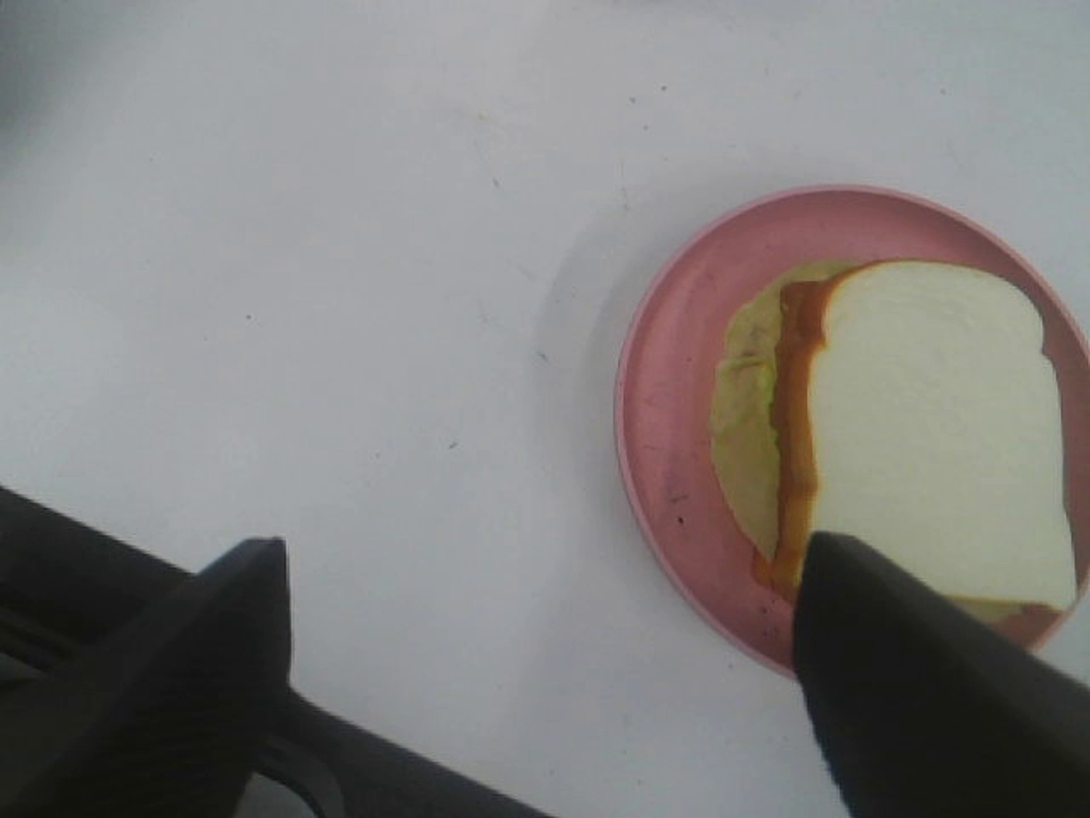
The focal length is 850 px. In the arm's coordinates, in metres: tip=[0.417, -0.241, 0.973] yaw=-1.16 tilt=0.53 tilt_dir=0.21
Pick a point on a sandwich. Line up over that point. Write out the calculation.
Sandwich: at (929, 442)
Spot straight below the gripper: (465, 538)
Error right in the picture ~ 0.167 m
Error up in the picture ~ 0.036 m
Picture right, in the arm's axes = (cos(yaw), sin(yaw)) = (cos(-1.16), sin(-1.16)) = (0.399, -0.917)
Picture up, in the arm's axes = (-sin(yaw), cos(yaw)) = (0.917, 0.399)
Move = error right * picture right + error up * picture up = 0.167 * (0.399, -0.917) + 0.036 * (0.917, 0.399) = (0.100, -0.139) m
Target = tip + move = (0.417, -0.241) + (0.100, -0.139) = (0.517, -0.380) m
Length of the move = sqrt(0.100**2 + (-0.139)**2) = 0.171 m
Already lined up (within 0.02 m)? 0.171 >= 0.02, so no
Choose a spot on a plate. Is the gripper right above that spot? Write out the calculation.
Plate: at (665, 392)
Spot straight below the gripper: (465, 538)
Error right in the picture ~ 0.083 m
Error up in the picture ~ 0.060 m
Picture right, in the arm's axes = (cos(yaw), sin(yaw)) = (cos(-1.16), sin(-1.16)) = (0.399, -0.917)
Picture up, in the arm's axes = (-sin(yaw), cos(yaw)) = (0.917, 0.399)
Move = error right * picture right + error up * picture up = 0.083 * (0.399, -0.917) + 0.060 * (0.917, 0.399) = (0.088, -0.052) m
Target = tip + move = (0.417, -0.241) + (0.088, -0.052) = (0.505, -0.293) m
Length of the move = sqrt(0.088**2 + (-0.052)**2) = 0.102 m
Lined up (within 0.02 m)? 0.102 >= 0.02, so no
